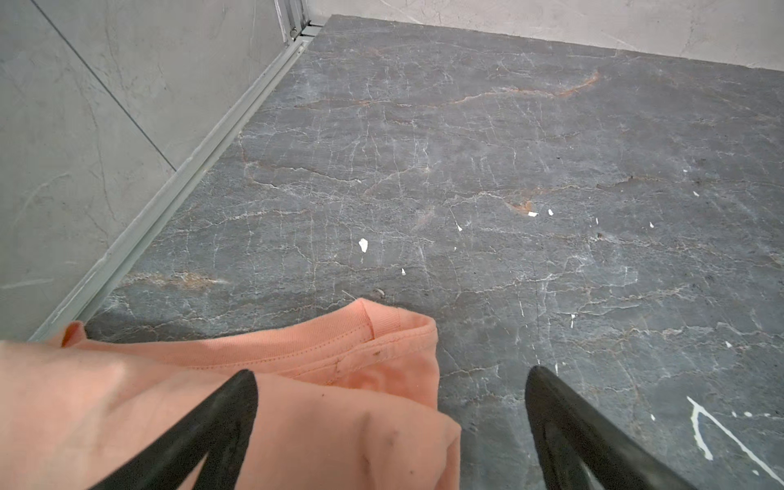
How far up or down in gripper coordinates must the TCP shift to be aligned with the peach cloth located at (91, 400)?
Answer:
2.1 cm down.
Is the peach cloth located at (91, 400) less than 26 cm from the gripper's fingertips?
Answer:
Yep.
